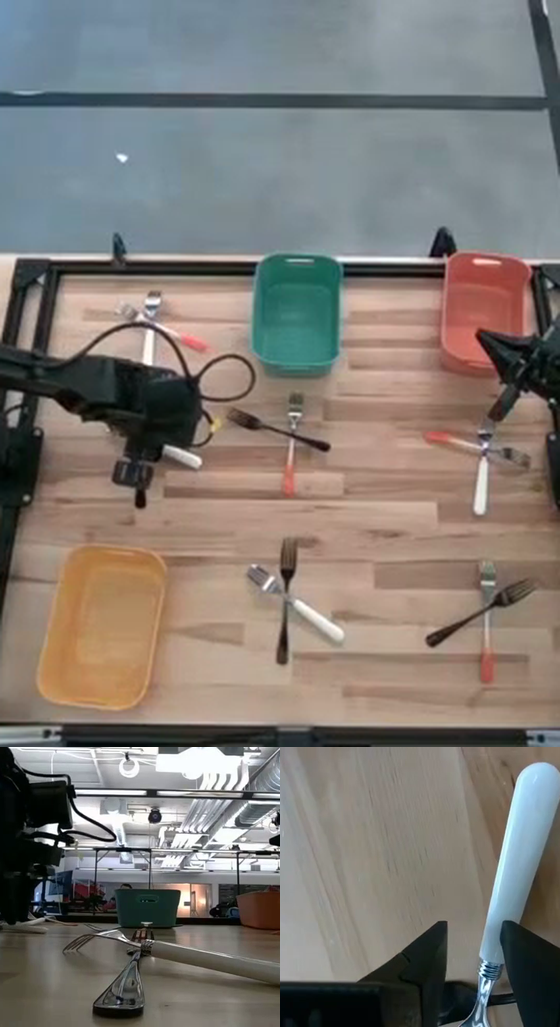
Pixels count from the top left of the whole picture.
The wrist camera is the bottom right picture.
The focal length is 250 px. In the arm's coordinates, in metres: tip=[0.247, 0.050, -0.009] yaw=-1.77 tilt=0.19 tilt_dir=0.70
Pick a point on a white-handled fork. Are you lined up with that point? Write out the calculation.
White-handled fork: at (522, 864)
Where the gripper would land: (479, 933)
Offset right in the image ≈ 0.015 m
Offset up in the image ≈ 0.032 m
Image right, in the arm's axes = (cos(yaw), sin(yaw)) = (cos(-1.77), sin(-1.77)) = (-0.198, -0.980)
Image up, in the arm's axes = (-sin(yaw), cos(yaw)) = (0.980, -0.198)
Move = offset right · image right + offset up · image up = 0.015 · (-0.198, -0.980) + 0.032 · (0.980, -0.198) = (0.028, -0.021) m
New position = tip + move = (0.247, 0.050) + (0.028, -0.021) = (0.275, 0.029) m
Length of the move = √(0.028² + (-0.021)²) = 0.035 m
Lined up (within 0.02 m)? 0.035 ≥ 0.02, so no
